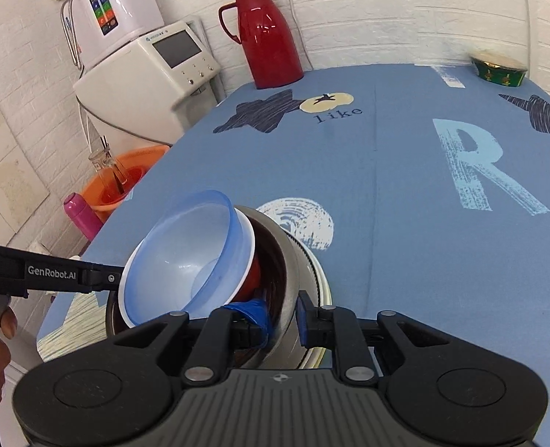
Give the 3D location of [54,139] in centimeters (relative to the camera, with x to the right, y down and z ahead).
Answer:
(-81.4, -31.2, 72.7)

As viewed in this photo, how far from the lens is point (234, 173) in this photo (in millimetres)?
395

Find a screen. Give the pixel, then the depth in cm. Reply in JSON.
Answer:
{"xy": [177, 48], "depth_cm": 63.8}

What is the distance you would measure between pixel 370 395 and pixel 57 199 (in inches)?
43.55

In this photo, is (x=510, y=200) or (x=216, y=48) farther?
(x=216, y=48)

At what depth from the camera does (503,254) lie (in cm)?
18.2

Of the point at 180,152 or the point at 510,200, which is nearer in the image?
the point at 510,200

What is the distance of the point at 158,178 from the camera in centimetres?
47.1

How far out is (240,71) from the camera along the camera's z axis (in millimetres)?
792

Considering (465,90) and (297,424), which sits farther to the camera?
(465,90)

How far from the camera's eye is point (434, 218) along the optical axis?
236mm

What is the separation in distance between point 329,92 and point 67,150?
0.942 meters

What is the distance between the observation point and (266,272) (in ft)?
0.534

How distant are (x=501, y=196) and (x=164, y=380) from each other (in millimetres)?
330

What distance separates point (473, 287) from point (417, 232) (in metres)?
0.077

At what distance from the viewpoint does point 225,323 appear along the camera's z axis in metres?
0.084

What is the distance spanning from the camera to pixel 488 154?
0.272 metres

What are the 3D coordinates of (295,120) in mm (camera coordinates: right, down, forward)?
(36, -185, 470)
